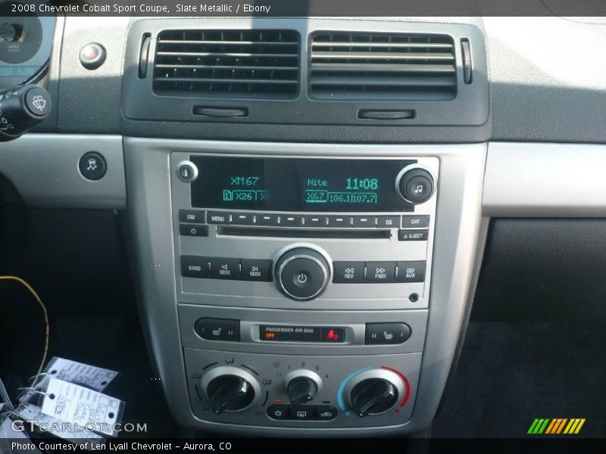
[request] Which spans more at its longest, the cd slot or the climate control panel?
[reply] Larger one: the climate control panel.
[request] How much distance separates the camera from the climate control panel? [centimeters]
[reply] Estimated at 72.7 cm.
[request] Can u tell how long the stereo display screen is
[centimeters]
[reply] Looks like 14.4 cm.
[request] Planning a pinch grasp: is the mode selector dial at [229, 389] narrower than the 2.5 cm finger gap? (yes/no)
[reply] no
